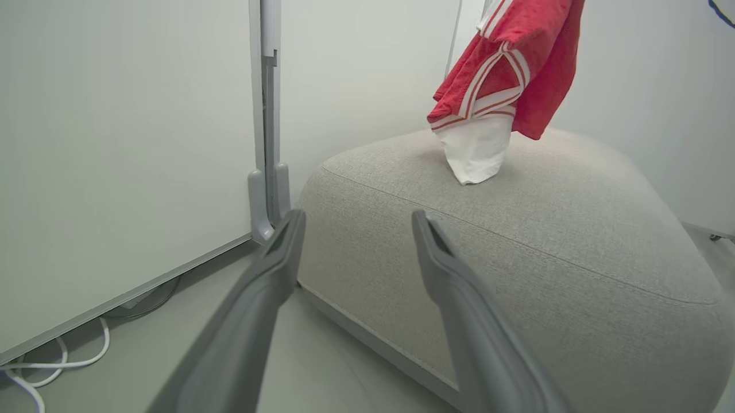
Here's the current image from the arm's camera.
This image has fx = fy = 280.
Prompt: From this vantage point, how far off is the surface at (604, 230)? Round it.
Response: The camera is 30 cm from the surface at (604, 230).

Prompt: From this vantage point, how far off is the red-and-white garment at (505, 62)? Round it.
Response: The camera is 34 cm from the red-and-white garment at (505, 62).

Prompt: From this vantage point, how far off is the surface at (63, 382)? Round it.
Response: The camera is 41 cm from the surface at (63, 382).

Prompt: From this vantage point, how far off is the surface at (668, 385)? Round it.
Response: The camera is 23 cm from the surface at (668, 385).

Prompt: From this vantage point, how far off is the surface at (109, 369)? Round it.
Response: The camera is 44 cm from the surface at (109, 369).

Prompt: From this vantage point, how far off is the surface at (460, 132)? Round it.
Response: The camera is 40 cm from the surface at (460, 132).

